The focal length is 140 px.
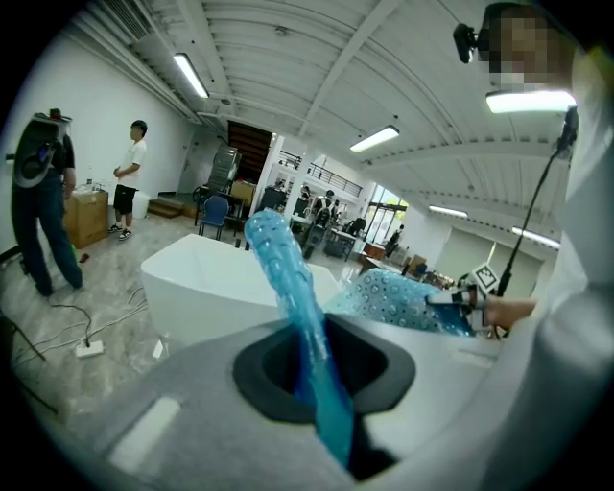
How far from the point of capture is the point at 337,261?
411.4cm

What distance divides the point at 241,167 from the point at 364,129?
163.54 inches

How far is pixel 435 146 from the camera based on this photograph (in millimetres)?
1720

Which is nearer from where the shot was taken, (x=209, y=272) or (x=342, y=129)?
(x=209, y=272)

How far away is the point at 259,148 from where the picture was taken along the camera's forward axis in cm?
385.6

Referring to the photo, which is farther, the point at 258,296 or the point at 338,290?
the point at 338,290

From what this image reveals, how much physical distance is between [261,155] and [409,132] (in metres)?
4.15

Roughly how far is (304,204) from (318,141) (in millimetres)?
1769

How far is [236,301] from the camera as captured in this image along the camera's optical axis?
72.9cm

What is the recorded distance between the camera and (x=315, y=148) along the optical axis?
11.168 ft

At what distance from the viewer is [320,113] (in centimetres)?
218.1

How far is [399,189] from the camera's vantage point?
4.43 m

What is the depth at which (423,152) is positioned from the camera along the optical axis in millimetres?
1951

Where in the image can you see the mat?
(284,268)

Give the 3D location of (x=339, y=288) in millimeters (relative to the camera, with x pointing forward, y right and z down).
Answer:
(1300, 233, 422)

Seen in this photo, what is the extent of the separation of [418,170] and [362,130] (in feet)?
5.51

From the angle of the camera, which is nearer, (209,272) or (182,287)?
(182,287)

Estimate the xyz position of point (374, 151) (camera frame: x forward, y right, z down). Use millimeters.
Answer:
(2936, 1426, -2154)
